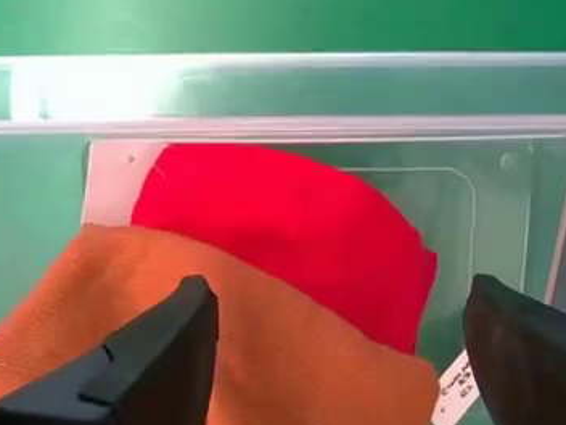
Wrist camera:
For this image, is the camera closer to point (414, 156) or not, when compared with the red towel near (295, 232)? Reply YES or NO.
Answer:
NO
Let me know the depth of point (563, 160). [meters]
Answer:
0.247 m
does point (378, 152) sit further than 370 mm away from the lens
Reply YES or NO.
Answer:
NO
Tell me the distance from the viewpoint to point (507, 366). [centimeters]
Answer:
8.6 cm
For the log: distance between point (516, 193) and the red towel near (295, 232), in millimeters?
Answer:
120 mm
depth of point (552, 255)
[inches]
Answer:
10.1 in
